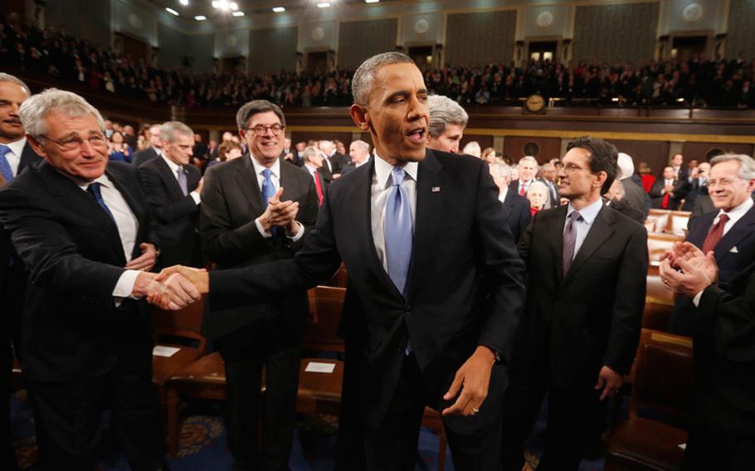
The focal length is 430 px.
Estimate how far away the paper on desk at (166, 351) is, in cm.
275.8
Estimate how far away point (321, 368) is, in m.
2.586
